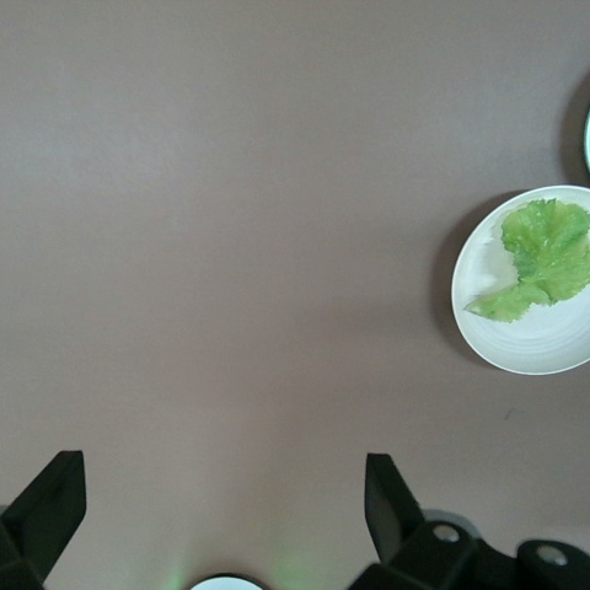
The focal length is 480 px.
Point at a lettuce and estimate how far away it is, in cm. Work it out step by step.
Pixel: (547, 232)
Opposite edges: (518, 319), (568, 203)
Size in pixels = sqrt((568 - 518)^2 + (319 - 203)^2) = 126 px
True size: about 14.3 cm
Distance = focal length * true size / size in pixels = 480 * 14.3 / 126 = 54.5 cm
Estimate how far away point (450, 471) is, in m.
0.641
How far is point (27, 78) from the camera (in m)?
0.535
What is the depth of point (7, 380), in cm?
62.4
